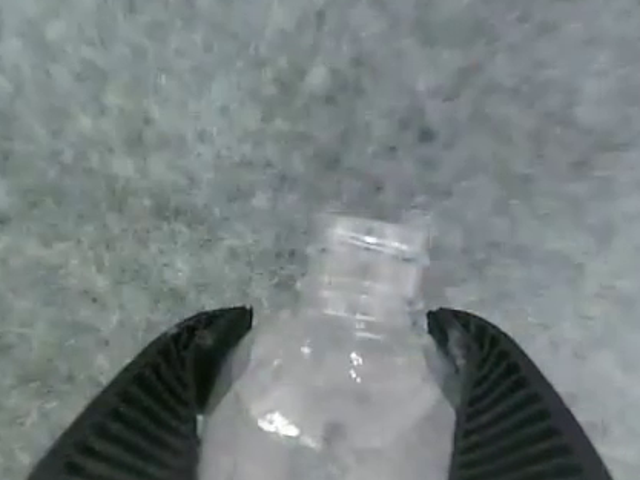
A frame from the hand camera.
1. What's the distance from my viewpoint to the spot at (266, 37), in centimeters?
13.8 cm
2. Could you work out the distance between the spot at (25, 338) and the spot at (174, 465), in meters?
0.072 m
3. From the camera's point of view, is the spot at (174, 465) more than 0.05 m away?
Yes
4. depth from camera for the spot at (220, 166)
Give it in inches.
5.7 in
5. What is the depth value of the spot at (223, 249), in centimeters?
14.9 cm
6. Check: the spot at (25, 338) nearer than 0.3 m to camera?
Yes
